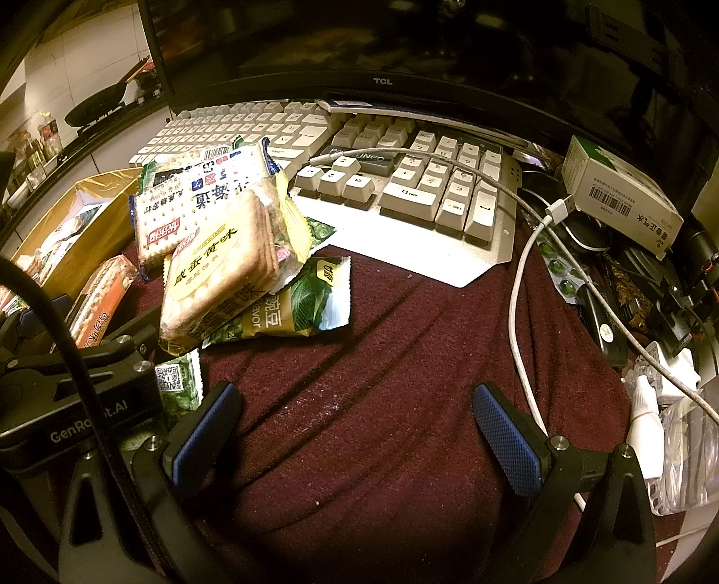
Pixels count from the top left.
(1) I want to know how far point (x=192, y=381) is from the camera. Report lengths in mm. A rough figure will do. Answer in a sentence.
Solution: The range from the camera to point (x=192, y=381) is 100 mm.
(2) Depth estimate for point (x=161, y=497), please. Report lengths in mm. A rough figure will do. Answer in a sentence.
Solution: Measured from the camera, point (x=161, y=497) is 42 mm away.
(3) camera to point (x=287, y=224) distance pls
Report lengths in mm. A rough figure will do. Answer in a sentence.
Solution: From the look of it, point (x=287, y=224) is 103 mm from the camera.
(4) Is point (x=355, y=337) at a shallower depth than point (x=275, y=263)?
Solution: No.
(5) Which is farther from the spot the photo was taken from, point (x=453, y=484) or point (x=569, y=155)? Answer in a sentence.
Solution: Of the two, point (x=453, y=484) and point (x=569, y=155), the farther is point (x=569, y=155).
